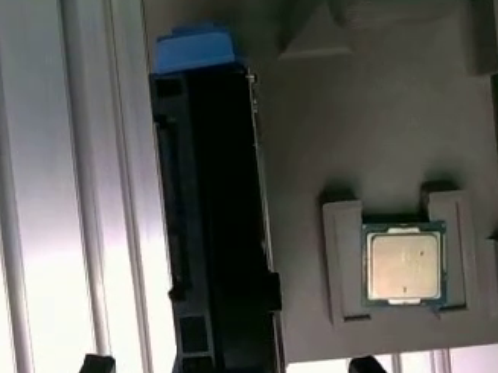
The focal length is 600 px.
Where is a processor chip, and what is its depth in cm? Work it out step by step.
Pixel: (402, 255)
Edges: (363, 264), (443, 264)
Size in the image = 443 - 363 = 80 px
Actual size ≈ 3.6 cm
Distance = focal length · actual size / size in the image = 600 · 3.6 / 80 = 27.0 cm
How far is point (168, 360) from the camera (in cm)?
29.0
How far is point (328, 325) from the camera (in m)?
0.28
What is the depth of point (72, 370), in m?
0.29
